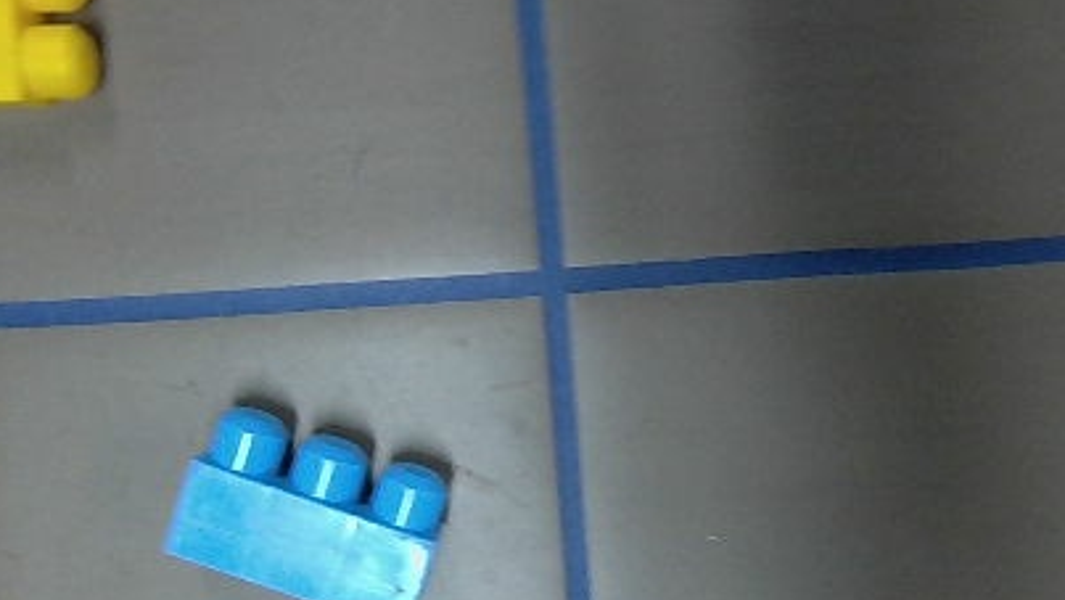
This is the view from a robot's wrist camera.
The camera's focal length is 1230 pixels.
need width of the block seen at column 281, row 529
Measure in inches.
It measures about 2.4 in.

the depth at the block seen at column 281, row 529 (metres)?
0.457 m.

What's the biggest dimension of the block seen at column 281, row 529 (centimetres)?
9.6 cm, roughly.

